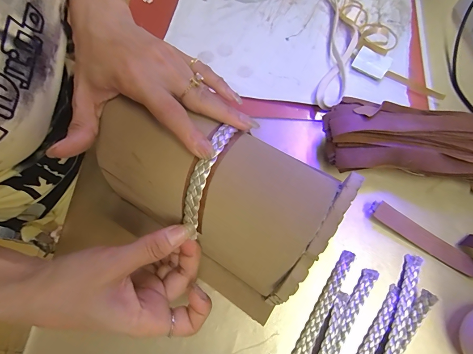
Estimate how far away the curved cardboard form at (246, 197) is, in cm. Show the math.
Opposite edges: (96, 143), (336, 231)
Actual size ≈ 22.5 cm
Apparent size = √((336 − 96)² + (231 − 143)²) = 256 px
Focal length ≈ 290 px
Distance = focal length × actual size / apparent size = 290 × 22.5 / 256 = 25.5 cm
